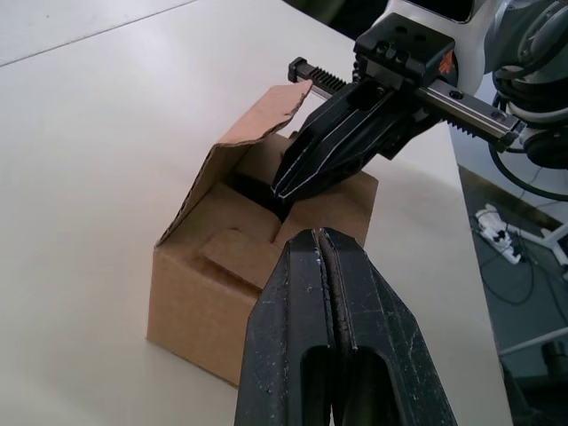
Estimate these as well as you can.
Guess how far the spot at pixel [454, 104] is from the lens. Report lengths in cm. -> 15.0
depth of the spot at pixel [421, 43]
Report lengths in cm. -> 15.0
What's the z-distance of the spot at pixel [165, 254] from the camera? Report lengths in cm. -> 11.6
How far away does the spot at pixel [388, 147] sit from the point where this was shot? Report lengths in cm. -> 17.1
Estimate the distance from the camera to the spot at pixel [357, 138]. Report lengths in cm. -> 14.9
